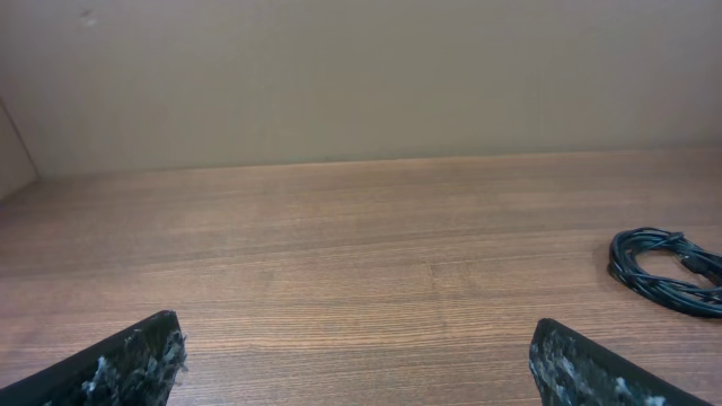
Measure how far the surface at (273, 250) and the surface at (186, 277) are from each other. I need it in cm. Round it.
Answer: Approximately 9 cm
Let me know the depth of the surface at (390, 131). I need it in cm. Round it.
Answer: Approximately 62 cm
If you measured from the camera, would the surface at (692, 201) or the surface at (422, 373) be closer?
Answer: The surface at (422, 373)
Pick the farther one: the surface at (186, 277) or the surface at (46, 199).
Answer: The surface at (46, 199)
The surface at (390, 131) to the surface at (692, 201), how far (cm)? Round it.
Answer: Approximately 43 cm
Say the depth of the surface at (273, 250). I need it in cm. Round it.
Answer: Approximately 42 cm
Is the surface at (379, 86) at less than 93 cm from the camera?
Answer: Yes
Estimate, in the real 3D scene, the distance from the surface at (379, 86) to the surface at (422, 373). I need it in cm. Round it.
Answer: Approximately 44 cm
